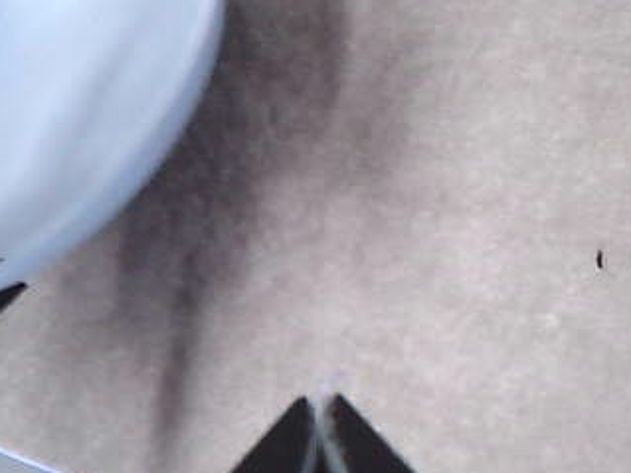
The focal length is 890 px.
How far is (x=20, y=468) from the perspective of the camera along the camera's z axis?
1.292 ft

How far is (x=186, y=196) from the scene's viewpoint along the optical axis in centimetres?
36.4

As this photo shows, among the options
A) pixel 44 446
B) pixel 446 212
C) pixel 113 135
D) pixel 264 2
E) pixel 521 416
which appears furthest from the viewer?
pixel 44 446

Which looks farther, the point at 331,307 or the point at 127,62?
the point at 127,62

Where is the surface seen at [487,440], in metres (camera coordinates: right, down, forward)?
(0.057, 0.067, 0.292)

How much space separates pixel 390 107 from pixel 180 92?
0.082 m

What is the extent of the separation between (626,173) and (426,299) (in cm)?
7.8

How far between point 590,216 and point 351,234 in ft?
0.281

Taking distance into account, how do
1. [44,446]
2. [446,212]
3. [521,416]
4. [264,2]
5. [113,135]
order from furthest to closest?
[44,446]
[264,2]
[113,135]
[446,212]
[521,416]

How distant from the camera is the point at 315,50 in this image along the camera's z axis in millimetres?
342

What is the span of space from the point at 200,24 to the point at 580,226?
0.138 meters

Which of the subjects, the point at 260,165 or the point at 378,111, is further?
the point at 260,165

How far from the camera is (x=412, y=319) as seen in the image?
0.310 m

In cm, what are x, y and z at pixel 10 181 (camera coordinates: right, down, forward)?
(-12.1, -2.2, 35.7)

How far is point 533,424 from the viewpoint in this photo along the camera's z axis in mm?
285

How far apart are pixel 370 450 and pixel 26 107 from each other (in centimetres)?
30.6

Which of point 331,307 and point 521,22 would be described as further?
point 331,307

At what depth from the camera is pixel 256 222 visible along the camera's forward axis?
13.64 inches

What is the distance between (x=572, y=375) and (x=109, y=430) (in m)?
0.192

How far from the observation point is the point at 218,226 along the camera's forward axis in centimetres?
35.5

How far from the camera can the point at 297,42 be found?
1.138 feet

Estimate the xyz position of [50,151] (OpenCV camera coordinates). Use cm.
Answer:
(-10.5, -3.4, 35.6)

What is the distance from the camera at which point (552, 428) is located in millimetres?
282
